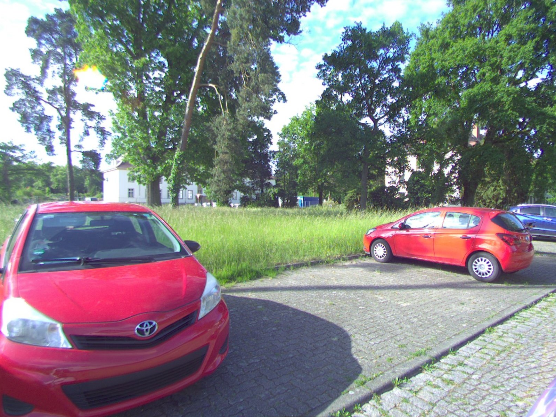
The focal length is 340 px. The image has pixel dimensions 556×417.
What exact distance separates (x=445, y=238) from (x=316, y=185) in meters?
47.1

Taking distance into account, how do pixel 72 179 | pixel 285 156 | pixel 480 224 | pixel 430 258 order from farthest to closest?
pixel 285 156 → pixel 72 179 → pixel 430 258 → pixel 480 224

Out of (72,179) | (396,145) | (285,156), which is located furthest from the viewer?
(285,156)

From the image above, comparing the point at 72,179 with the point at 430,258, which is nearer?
the point at 430,258

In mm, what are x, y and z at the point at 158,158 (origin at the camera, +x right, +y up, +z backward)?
(-9947, 4044, -29360)

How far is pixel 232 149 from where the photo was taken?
2347cm

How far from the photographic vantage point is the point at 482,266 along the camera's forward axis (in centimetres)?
697

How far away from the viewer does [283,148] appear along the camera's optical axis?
5489 cm

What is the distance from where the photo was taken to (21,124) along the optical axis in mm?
37664

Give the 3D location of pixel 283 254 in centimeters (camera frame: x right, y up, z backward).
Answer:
(14, -106, -836)

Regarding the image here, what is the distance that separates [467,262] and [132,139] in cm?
2604

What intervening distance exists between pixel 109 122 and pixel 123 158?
309 centimetres

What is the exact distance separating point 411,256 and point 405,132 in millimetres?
23394

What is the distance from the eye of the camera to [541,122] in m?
28.7

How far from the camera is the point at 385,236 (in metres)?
8.77

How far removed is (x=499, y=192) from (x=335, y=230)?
48.2m

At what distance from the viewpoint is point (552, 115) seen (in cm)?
2863

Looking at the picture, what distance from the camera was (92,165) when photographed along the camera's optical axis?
38655mm

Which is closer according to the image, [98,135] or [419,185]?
[98,135]

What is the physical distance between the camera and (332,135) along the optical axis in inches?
1406

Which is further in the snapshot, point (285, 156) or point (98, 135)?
point (285, 156)

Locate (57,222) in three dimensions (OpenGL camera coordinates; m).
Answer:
(-2.13, -0.13, -3.44)

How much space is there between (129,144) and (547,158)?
1460 inches
